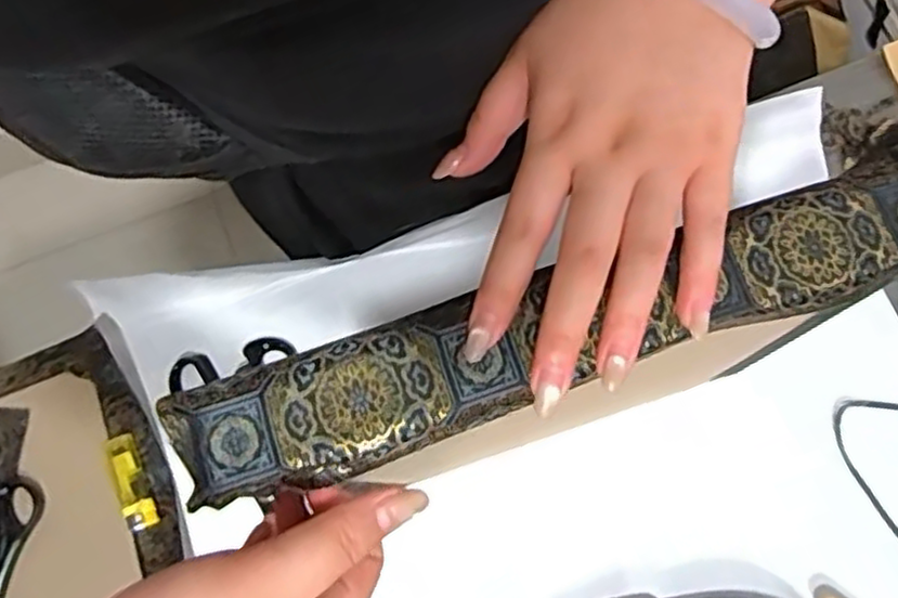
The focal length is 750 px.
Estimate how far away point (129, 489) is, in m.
0.598
